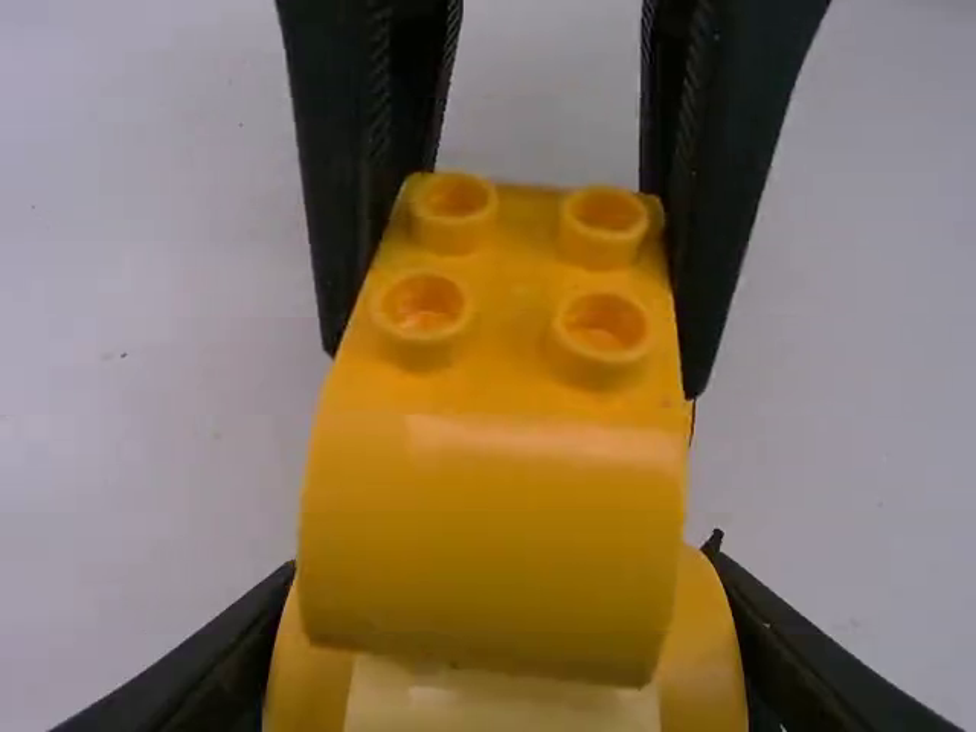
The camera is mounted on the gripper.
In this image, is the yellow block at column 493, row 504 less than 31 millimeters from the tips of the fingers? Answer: No
